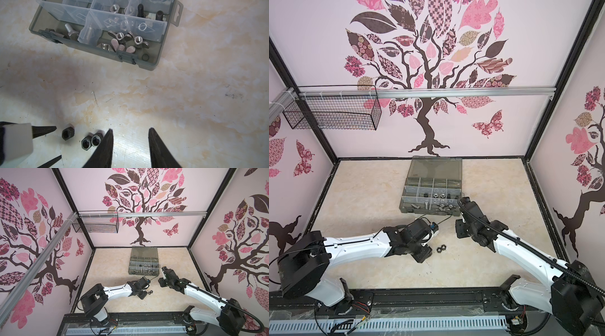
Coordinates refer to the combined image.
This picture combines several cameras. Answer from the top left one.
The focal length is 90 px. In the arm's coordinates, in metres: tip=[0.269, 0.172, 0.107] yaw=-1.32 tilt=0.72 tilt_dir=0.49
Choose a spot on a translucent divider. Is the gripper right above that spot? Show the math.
Translucent divider: pixel (95, 20)
Spot straight below the gripper: (139, 118)
Gap right in the image: about -0.085 m
Gap up in the image: about 0.186 m
Image right, in the arm's axes = (cos(yaw), sin(yaw)) = (cos(-1.32), sin(-1.32)) = (0.248, -0.969)
Image up, in the arm's axes = (-sin(yaw), cos(yaw)) = (0.969, 0.248)
Move = gap right * image right + gap up * image up = -0.085 * (0.248, -0.969) + 0.186 * (0.969, 0.248) = (0.159, 0.128) m
New position = tip + move = (0.269, 0.172) + (0.159, 0.128) = (0.428, 0.300) m
Length of the move = sqrt(0.159^2 + 0.128^2) = 0.204 m
Lined up (within 0.02 m)? 0.204 >= 0.02, so no
